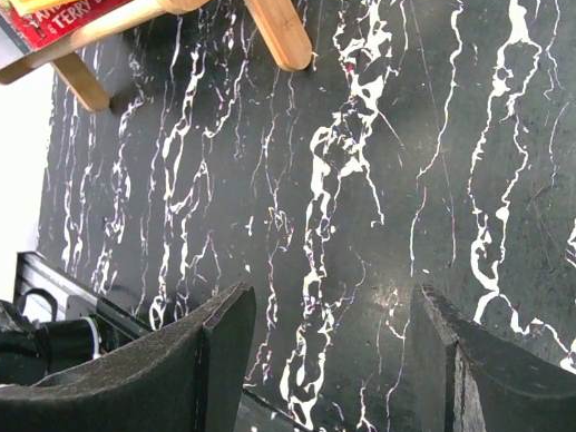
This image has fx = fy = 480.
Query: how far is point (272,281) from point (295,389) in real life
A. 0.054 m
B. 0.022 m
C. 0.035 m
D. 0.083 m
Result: D. 0.083 m
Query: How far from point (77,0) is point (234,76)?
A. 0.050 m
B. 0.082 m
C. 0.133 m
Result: C. 0.133 m
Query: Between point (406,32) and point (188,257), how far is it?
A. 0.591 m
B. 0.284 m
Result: B. 0.284 m
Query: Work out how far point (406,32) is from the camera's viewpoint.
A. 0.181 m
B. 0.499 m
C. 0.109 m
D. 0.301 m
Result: D. 0.301 m
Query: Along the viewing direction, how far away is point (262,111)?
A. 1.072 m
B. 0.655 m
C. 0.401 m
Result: C. 0.401 m
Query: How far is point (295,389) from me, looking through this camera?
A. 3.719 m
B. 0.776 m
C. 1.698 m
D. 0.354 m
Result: D. 0.354 m
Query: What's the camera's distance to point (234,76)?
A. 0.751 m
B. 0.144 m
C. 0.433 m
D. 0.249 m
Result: C. 0.433 m
